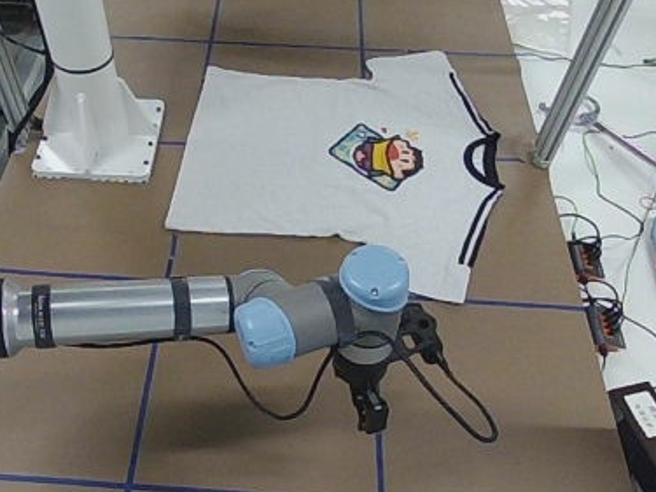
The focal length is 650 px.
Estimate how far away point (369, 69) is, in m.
1.645
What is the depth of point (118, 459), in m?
1.052
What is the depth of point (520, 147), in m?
1.474
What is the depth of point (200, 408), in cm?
110.1
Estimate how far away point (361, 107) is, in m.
1.557
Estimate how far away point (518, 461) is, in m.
1.051
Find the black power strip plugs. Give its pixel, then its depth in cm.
(606, 321), 129.2 cm
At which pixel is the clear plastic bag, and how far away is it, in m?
(544, 14), 1.971 m
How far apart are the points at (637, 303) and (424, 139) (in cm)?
57.9
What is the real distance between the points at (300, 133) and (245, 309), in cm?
90.6
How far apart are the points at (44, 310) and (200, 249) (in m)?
0.582
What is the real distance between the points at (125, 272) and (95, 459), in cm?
38.8
